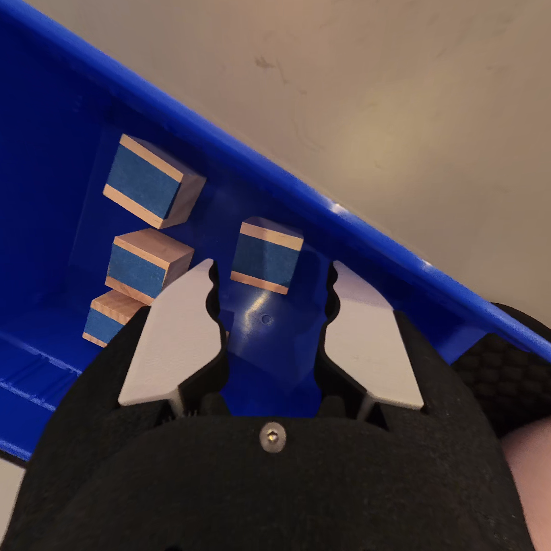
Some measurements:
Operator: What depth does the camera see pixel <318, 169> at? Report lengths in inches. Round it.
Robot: 6
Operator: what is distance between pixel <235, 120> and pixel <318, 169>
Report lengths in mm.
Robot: 65
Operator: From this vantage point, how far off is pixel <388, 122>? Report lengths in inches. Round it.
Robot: 6
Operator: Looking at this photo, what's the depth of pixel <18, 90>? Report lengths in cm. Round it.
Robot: 12
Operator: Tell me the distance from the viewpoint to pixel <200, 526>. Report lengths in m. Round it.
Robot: 0.04
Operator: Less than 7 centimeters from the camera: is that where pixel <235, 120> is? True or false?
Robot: False.
